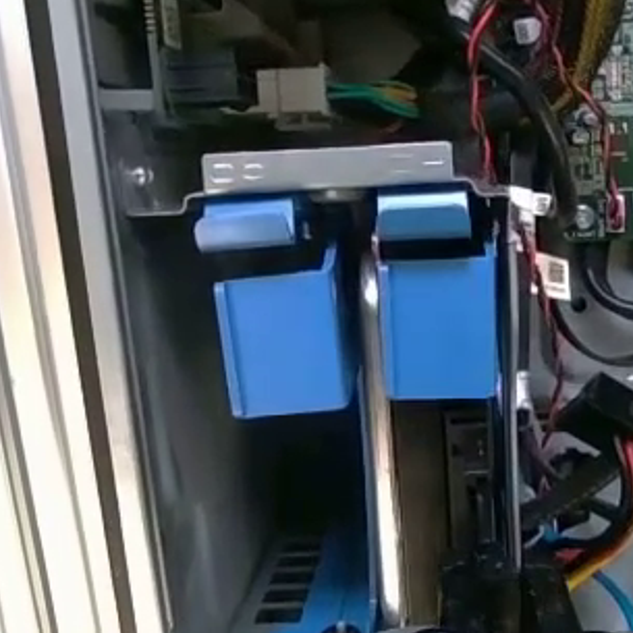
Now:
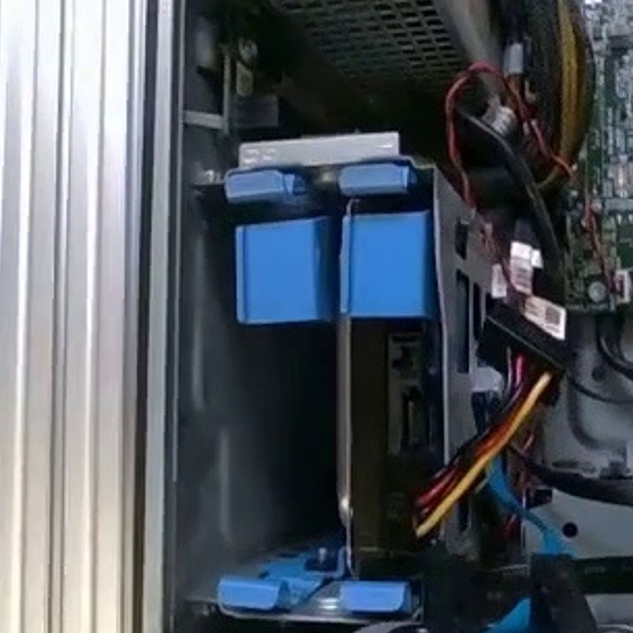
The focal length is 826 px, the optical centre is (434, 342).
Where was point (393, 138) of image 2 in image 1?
[443, 147]
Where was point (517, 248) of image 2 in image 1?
[517, 194]
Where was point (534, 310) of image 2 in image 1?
[538, 271]
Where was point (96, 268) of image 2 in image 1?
out of view
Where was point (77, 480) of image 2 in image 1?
out of view
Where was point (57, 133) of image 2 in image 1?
out of view
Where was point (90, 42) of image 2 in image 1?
out of view
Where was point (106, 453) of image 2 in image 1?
out of view
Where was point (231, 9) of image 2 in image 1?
out of view
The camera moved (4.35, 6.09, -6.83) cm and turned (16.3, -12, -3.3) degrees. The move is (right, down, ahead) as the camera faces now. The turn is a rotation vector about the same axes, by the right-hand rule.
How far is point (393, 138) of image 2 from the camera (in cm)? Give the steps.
Match in image 1: (443, 147)
Lens distortion: small
Corrected for the turn = (443, 147) rotated by (-16.3, 12, 3.3) degrees = (622, 390)
Disparity in y = 390 - 138 = 252 px
Pixels from centre = 390 - 342 = 48 px
Depth = (focal length × move down - pixels from centre × move ahead) / disparity = (826 × 6.09 - 48 × (-6.83)) / 252 = (5030.34 - (-327.84)) / 252 = 5358.18 / 252 = 21.3 cm
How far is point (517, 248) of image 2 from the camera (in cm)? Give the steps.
Match in image 1: (517, 194)
Lens distortion: small
Corrected for the turn = (517, 194) rotated by (-16.3, 12, 3.3) degrees = (700, 441)
Disparity in y = 441 - 248 = 193 px
Pixels from centre = 441 - 342 = 99 px
Depth = (focal length × move down - pixels from centre × move ahead) / disparity = (826 × 6.09 - 99 × (-6.83)) / 193 = (5030.34 - (-676.17)) / 193 = 5706.51 / 193 = 29.6 cm
